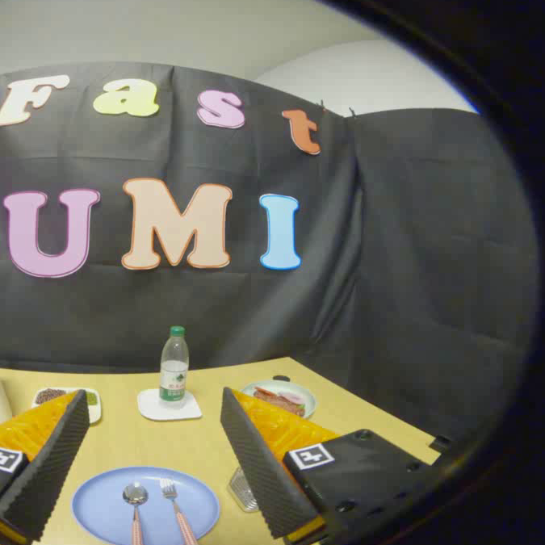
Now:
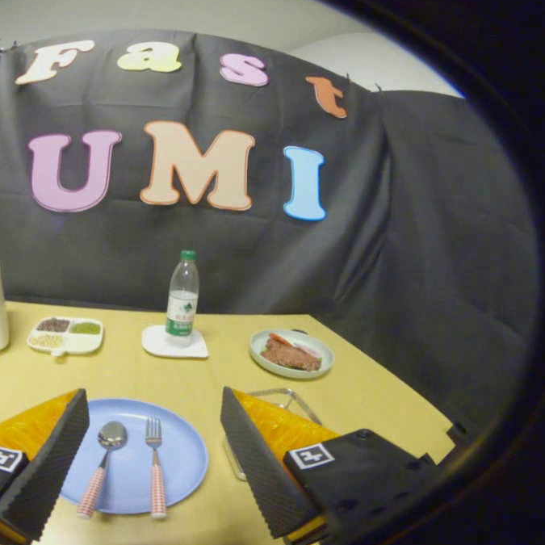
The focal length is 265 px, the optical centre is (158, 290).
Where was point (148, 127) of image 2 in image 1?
[126, 186]
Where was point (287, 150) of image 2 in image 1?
[263, 199]
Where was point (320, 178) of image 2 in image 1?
[295, 225]
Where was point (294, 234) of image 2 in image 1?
[271, 284]
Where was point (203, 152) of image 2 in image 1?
[181, 210]
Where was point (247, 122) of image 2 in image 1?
[224, 171]
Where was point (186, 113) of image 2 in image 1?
[164, 166]
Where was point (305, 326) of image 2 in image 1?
[287, 370]
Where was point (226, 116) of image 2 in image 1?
[204, 166]
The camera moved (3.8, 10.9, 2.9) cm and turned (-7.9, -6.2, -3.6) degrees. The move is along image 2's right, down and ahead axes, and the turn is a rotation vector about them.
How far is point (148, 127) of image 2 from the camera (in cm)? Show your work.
Same point in image 1: (126, 186)
Lens distortion: too large to triangulate
Estimated depth ≈ 69.4 cm
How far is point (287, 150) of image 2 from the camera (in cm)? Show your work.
Same point in image 1: (263, 199)
Lens distortion: too large to triangulate
Estimated depth ≈ 73.5 cm
